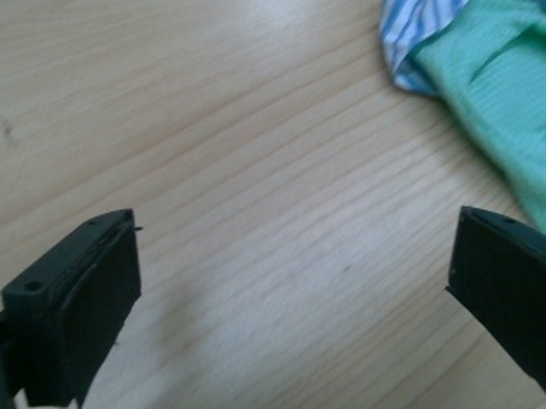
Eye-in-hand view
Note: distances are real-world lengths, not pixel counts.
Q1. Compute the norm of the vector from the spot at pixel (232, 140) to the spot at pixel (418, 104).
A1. 7.7 cm

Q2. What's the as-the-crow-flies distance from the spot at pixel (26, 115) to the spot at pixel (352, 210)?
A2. 13.7 cm

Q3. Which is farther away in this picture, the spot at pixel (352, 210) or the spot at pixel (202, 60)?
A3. The spot at pixel (202, 60)

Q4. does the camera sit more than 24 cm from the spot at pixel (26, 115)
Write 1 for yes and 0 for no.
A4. 0

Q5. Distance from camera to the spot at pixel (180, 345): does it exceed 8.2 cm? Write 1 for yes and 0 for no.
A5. 1

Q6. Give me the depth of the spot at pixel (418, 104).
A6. 15.3 cm

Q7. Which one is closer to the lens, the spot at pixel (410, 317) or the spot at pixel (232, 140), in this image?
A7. The spot at pixel (410, 317)

